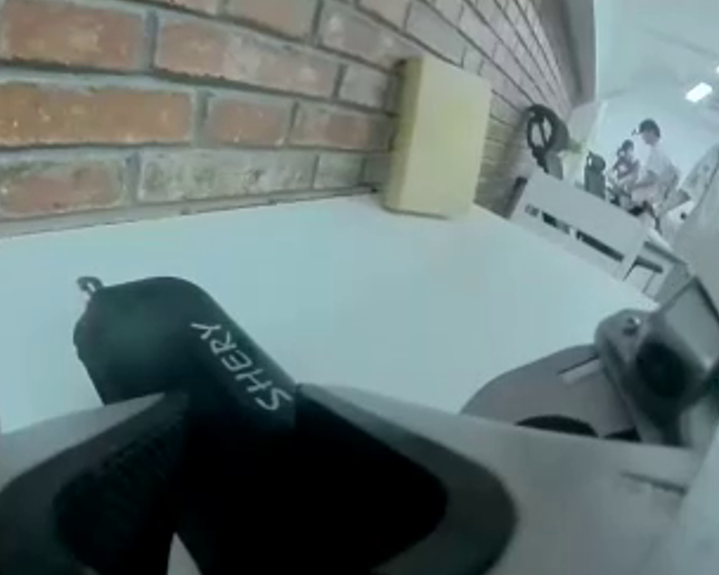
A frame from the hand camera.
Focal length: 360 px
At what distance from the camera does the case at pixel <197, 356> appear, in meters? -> 0.114 meters
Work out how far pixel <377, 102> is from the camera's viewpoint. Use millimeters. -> 478 millimeters
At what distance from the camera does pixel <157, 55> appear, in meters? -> 0.207 meters
